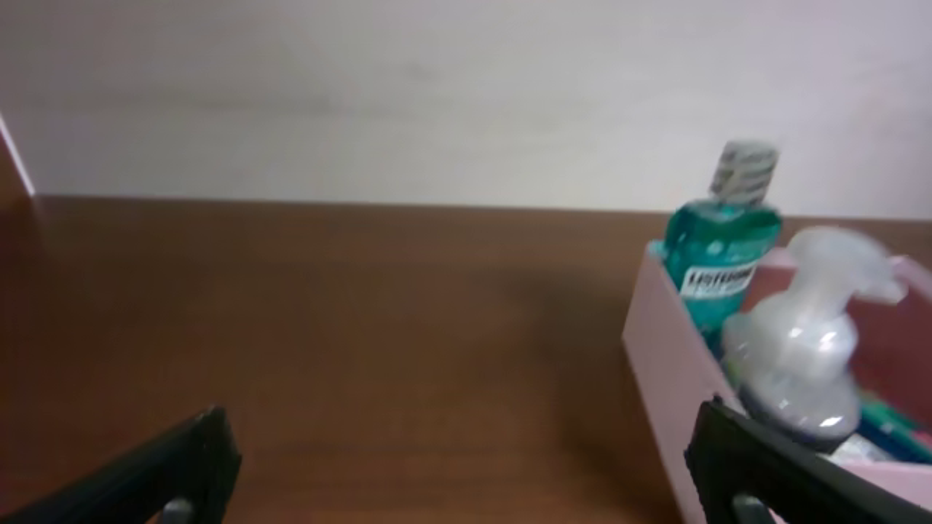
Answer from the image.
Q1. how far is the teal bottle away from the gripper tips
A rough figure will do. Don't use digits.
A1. two hundred seventy-four millimetres

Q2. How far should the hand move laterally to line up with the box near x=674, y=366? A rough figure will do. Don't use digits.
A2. one hundred thirty-two millimetres right

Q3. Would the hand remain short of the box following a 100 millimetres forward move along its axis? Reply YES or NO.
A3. YES

